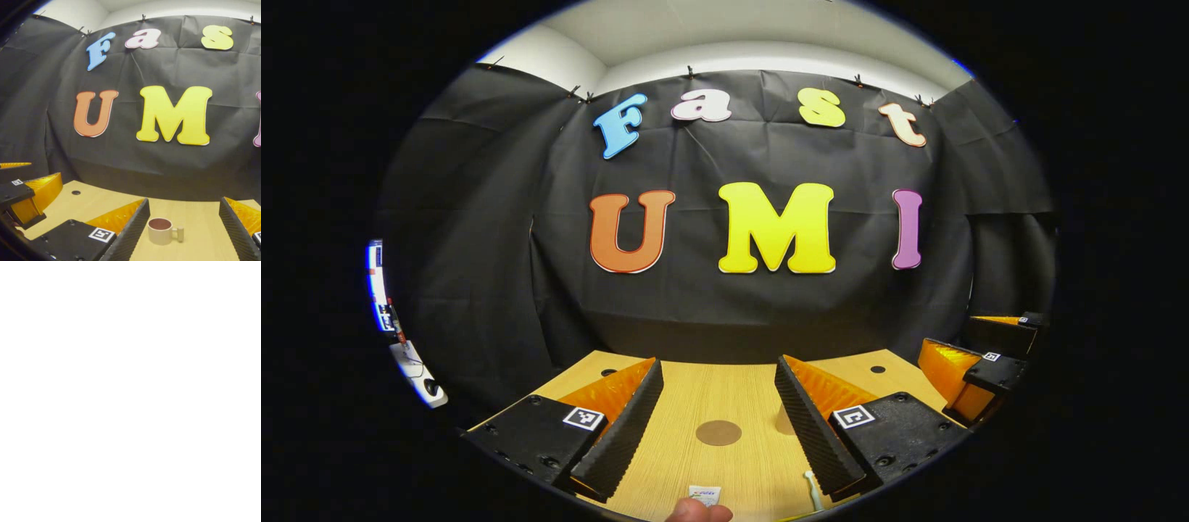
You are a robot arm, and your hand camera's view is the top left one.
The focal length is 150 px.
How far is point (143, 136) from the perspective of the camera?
732 millimetres

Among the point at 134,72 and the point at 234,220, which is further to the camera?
the point at 134,72

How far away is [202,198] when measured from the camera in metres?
0.604

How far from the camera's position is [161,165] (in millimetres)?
671

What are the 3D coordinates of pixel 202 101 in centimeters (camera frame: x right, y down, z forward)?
(33.1, -16.1, 61.8)

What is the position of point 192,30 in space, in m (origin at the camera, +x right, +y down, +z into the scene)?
(0.313, -0.774, 0.693)

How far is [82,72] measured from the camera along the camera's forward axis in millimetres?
954

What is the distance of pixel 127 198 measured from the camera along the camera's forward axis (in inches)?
27.04

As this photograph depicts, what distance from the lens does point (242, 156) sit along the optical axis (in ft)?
1.668

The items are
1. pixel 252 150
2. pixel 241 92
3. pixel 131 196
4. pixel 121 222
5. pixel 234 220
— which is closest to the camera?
pixel 234 220

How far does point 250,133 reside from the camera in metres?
0.492

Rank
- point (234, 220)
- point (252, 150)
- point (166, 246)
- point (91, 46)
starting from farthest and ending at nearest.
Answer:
1. point (91, 46)
2. point (252, 150)
3. point (166, 246)
4. point (234, 220)

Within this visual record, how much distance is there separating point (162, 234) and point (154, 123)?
1.807 feet

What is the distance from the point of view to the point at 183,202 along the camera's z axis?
60.7 cm

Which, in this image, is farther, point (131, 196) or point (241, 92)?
point (131, 196)

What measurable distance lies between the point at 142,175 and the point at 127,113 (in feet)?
1.221

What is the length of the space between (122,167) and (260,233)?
733 mm

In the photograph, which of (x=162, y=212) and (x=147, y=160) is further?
(x=147, y=160)

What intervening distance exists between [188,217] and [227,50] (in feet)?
3.395

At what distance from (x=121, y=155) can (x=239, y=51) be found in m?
0.976

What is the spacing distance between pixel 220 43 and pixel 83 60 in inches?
37.98

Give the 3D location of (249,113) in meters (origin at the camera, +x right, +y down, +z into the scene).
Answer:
(0.537, -0.100, 0.503)

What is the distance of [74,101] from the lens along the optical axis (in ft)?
3.078
